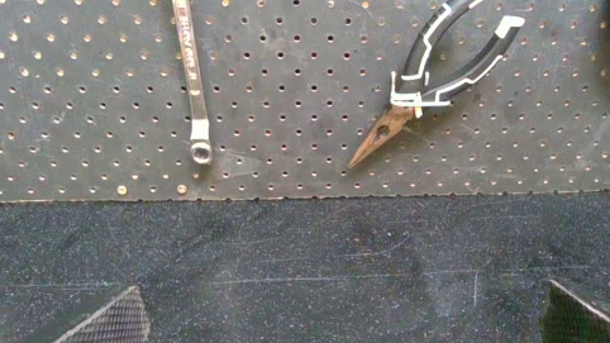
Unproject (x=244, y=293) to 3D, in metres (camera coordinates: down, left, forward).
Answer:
(0.084, 0.041, 0.291)

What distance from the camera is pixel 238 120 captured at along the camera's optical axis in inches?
13.55

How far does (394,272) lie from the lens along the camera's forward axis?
302 millimetres

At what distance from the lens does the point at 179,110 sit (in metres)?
0.340

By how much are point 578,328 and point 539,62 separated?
1.015 ft

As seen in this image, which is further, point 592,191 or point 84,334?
point 592,191

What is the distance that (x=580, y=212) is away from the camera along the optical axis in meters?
0.354

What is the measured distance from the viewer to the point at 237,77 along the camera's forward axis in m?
0.327

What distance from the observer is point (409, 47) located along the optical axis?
1.037ft

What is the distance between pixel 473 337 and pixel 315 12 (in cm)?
25.0

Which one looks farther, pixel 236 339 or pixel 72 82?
pixel 72 82

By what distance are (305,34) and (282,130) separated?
8.2 centimetres

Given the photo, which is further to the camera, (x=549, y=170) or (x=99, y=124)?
(x=549, y=170)

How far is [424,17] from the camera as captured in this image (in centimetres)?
30.5

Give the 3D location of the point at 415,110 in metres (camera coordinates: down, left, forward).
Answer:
(-0.046, -0.085, 0.306)

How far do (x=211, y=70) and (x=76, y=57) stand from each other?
0.101 m

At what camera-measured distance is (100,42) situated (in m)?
0.314

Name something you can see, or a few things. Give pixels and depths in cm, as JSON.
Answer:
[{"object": "wrench", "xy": [185, 41], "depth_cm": 29.8}]
